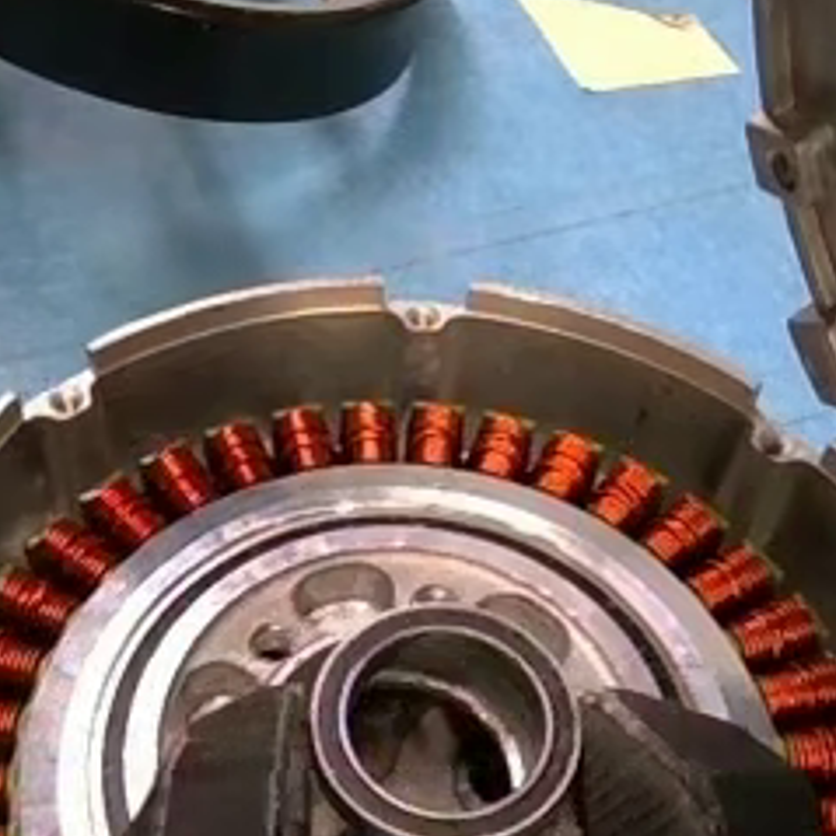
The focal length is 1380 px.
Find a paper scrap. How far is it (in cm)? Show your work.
Pixel: (627, 36)
Edges: (539, 34), (735, 70)
Span in the image = √((735 - 539)² + (70 - 34)²) = 199 px
Real span ≈ 3.0 cm
Distance = focal length × real span / span in the image = 1380 × 3.0 / 199 = 20.8 cm
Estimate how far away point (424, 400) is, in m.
0.132
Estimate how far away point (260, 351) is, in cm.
12.8
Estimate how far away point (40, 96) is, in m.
0.194
